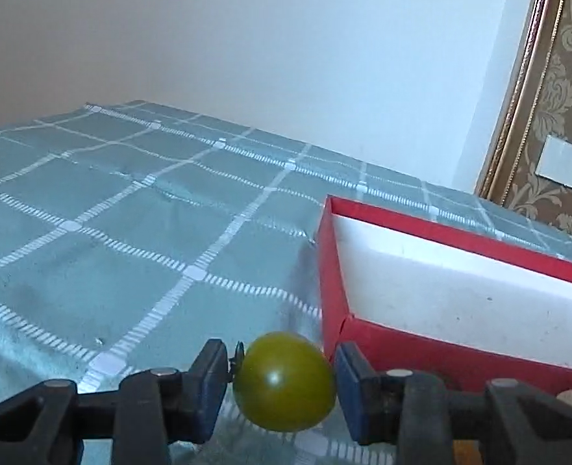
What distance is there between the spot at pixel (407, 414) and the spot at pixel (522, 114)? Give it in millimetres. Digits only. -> 939
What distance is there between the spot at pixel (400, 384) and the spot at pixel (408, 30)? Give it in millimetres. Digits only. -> 914
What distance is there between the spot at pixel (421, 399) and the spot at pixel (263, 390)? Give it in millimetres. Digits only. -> 65
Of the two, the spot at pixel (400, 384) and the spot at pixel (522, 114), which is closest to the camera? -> spot at pixel (400, 384)
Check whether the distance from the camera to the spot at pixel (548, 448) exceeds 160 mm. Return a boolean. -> false
